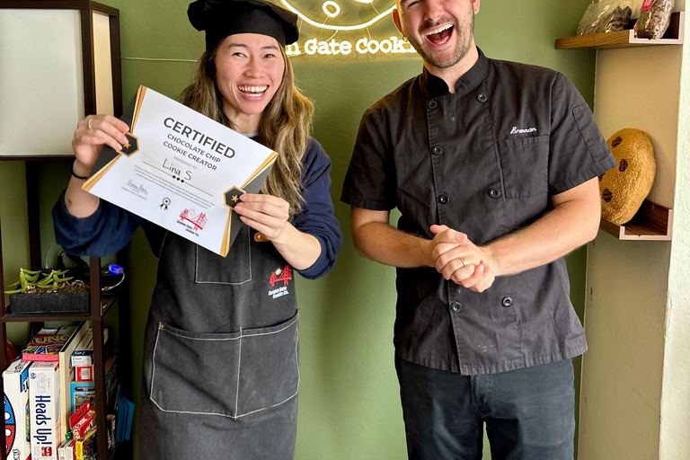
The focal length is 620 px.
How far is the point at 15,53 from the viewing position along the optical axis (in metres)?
1.84

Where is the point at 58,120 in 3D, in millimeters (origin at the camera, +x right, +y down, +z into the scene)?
(-853, -326, 1861)

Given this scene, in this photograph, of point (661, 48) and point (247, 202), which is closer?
point (247, 202)

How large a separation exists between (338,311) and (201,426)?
2.78ft

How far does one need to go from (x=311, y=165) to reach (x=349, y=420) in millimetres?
1152

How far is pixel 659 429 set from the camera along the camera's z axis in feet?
6.16

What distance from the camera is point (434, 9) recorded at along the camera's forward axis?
165 centimetres

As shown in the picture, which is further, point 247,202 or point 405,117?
point 405,117

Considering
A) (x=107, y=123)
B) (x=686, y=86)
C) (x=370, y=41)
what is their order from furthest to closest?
(x=370, y=41) → (x=686, y=86) → (x=107, y=123)

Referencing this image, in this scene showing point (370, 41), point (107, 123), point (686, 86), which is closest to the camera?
point (107, 123)

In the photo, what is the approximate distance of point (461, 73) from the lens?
1.73 metres

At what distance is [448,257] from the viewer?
58.9 inches

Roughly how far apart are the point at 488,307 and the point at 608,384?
0.83m

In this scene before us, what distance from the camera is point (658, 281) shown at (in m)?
1.88

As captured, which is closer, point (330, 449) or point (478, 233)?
point (478, 233)

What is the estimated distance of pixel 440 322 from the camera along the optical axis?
169 cm

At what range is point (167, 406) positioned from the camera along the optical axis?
1619 millimetres

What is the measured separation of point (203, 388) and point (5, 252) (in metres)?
1.09

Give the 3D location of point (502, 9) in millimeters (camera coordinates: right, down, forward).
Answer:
(551, -770, 2180)

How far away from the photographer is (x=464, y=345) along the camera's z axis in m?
1.65

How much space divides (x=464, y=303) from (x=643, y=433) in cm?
82

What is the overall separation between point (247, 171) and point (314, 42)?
86cm

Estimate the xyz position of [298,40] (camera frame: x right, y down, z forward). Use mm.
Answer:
(-161, -658, 2172)
